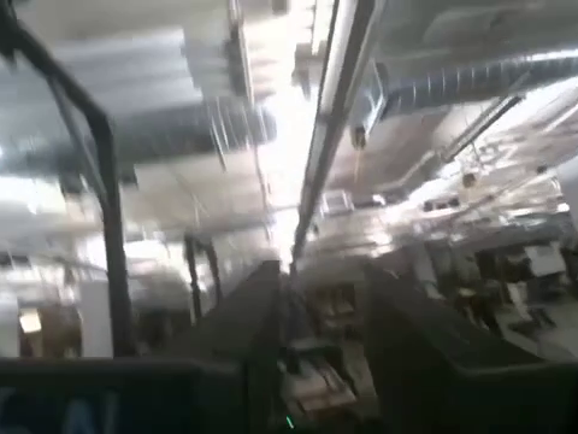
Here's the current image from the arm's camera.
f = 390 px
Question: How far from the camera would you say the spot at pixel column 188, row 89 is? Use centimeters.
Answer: 217.3

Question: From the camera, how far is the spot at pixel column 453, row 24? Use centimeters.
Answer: 207.0

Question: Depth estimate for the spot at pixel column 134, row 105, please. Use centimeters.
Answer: 219.1

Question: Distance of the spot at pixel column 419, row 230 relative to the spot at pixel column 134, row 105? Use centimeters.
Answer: 289.9

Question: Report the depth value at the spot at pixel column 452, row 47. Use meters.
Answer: 2.193

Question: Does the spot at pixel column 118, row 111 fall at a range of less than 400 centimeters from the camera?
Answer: yes

